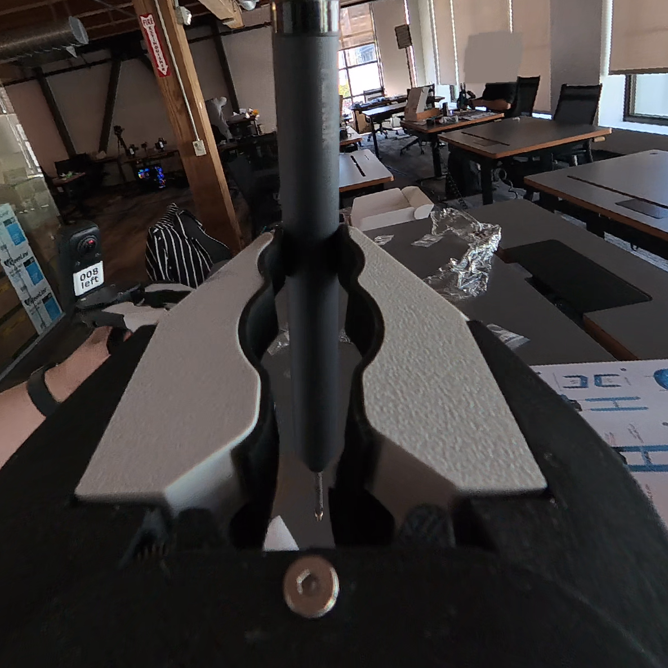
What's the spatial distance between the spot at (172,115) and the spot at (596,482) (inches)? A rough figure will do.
~166 in
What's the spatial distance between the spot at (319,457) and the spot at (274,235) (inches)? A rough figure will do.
~4 in
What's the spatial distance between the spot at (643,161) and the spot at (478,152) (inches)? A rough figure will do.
~37 in
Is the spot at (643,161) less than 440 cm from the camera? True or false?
true
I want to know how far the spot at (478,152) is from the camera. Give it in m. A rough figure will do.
Roughly 2.94 m from the viewpoint.
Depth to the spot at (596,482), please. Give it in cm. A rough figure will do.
Looks like 7 cm.
